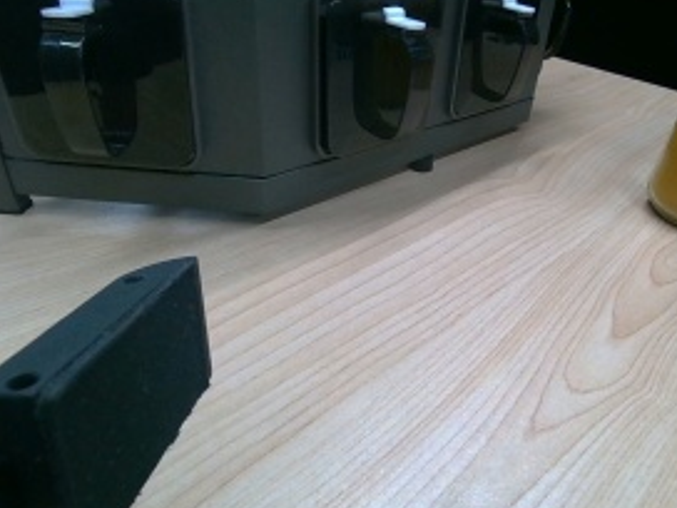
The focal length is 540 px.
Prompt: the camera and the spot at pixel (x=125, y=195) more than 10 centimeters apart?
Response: Yes

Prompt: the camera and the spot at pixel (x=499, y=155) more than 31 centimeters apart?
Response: Yes

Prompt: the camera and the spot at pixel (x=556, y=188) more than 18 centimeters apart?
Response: Yes

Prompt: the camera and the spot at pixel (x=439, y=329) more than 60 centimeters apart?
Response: No

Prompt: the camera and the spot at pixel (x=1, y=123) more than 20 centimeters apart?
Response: Yes

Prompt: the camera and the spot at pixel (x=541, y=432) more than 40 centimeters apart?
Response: No

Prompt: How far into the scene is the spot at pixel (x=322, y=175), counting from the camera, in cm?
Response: 32.1 centimeters

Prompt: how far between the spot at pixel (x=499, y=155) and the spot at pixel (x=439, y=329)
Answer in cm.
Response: 21.0 centimeters

